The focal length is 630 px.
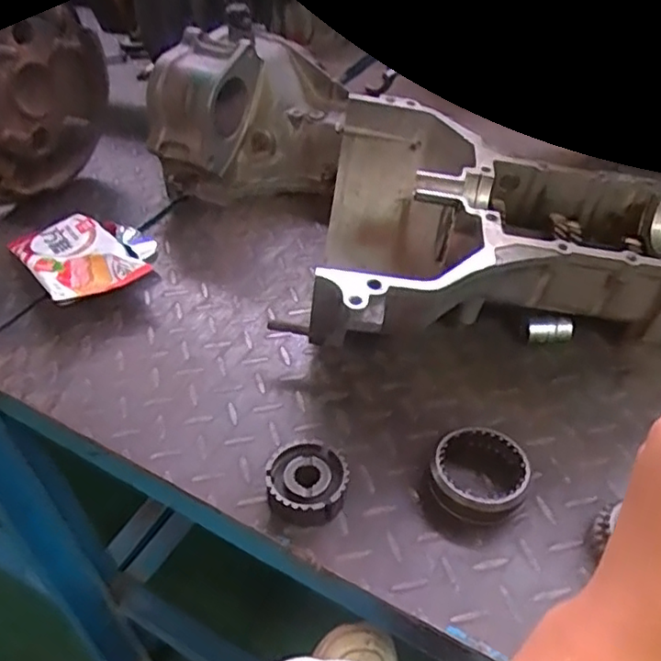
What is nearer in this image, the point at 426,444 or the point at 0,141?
the point at 426,444

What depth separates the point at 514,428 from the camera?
47.1cm

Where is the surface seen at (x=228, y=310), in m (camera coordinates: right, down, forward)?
(-0.095, -0.018, 0.579)

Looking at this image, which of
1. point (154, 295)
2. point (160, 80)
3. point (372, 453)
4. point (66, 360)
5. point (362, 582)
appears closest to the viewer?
point (362, 582)

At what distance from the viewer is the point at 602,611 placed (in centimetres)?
22.8

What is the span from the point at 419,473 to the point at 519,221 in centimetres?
27.1

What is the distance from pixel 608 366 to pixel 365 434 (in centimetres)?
21.9

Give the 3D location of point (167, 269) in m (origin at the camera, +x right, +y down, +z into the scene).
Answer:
(-0.161, -0.060, 0.619)

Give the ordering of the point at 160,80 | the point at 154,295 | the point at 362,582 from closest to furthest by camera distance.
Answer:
1. the point at 362,582
2. the point at 154,295
3. the point at 160,80

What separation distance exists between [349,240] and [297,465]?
0.906ft

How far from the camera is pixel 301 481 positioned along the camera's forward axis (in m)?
0.42

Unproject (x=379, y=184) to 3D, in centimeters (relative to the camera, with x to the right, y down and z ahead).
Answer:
(5.0, -14.7, 63.2)

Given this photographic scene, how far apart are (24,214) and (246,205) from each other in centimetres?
24.2

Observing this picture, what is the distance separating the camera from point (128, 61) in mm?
1093

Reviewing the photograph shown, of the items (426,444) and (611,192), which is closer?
(426,444)

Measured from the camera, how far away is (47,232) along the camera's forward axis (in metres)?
0.64

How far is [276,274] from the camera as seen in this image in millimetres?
623

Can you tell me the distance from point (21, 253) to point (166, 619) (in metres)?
0.52

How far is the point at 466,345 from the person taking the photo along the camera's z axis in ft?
1.79

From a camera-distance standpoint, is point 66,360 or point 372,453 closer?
point 372,453

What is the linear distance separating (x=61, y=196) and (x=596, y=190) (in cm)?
56.8

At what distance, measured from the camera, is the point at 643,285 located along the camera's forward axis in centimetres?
49.0

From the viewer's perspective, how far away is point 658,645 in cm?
20.9
